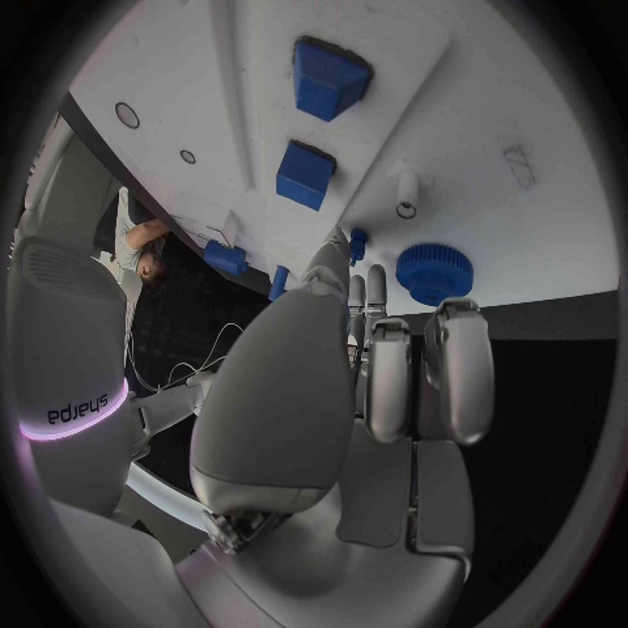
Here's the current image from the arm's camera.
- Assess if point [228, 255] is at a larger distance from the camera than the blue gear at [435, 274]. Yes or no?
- Yes
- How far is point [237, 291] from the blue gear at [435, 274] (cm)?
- Roughly 140.8cm.
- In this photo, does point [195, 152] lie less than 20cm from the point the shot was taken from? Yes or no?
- Yes
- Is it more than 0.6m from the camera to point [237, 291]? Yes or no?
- Yes
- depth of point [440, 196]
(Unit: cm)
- Its depth is about 6.8cm.
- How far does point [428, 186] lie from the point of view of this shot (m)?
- Looks like 0.067m.
